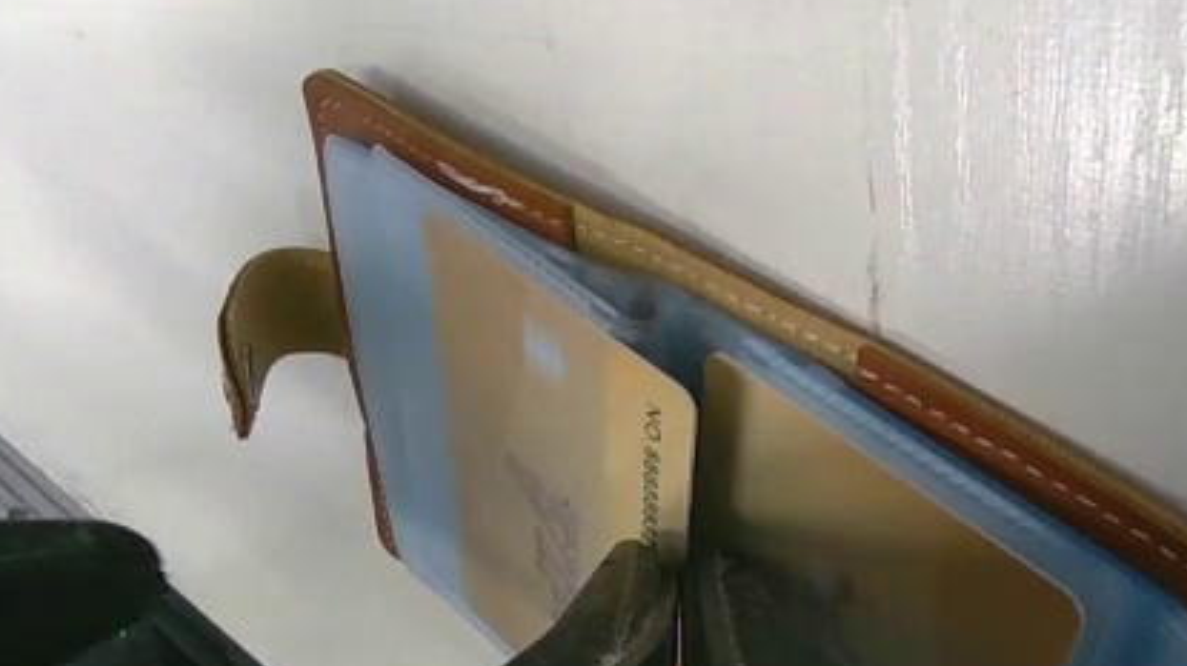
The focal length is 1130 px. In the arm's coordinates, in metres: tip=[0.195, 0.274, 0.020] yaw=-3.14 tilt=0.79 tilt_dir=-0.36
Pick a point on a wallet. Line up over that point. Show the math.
Wallet: pixel (582, 384)
Going straight down, the gripper lands at: (739, 524)
Gap right in the picture: about -0.020 m
Gap up in the picture: about 0.020 m
Picture right, in the arm's axes = (cos(yaw), sin(yaw)) = (cos(-3.14), sin(-3.14)) = (-1.000, -0.002)
Picture up, in the arm's axes = (-sin(yaw), cos(yaw)) = (0.002, -1.000)
Move = gap right * picture right + gap up * picture up = -0.020 * (-1.000, -0.002) + 0.020 * (0.002, -1.000) = (0.020, -0.020) m
New position = tip + move = (0.195, 0.274) + (0.020, -0.020) = (0.215, 0.254) m
Distance to move = sqrt(0.020^2 + (-0.020)^2) = 0.028 m
Already lined up (within 0.02 m)? 0.028 >= 0.02, so no
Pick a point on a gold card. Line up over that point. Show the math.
Gold card: pixel (945, 621)
Going straight down, the gripper lands at: (739, 524)
Gap right in the picture: about 0.036 m
Gap up in the picture: about 0.011 m (measured in the arm's xy plane; from this camera angle, the point appears below the landing spot)
Picture right, in the arm's axes = (cos(yaw), sin(yaw)) = (cos(-3.14), sin(-3.14)) = (-1.000, -0.002)
Picture up, in the arm's axes = (-sin(yaw), cos(yaw)) = (0.002, -1.000)
Move = gap right * picture right + gap up * picture up = 0.036 * (-1.000, -0.002) + 0.011 * (0.002, -1.000) = (-0.036, -0.011) m
New position = tip + move = (0.195, 0.274) + (-0.036, -0.011) = (0.159, 0.263) m
Distance to move = sqrt((-0.036)^2 + (-0.011)^2) = 0.038 m
Already lined up (within 0.02 m)? 0.038 >= 0.02, so no
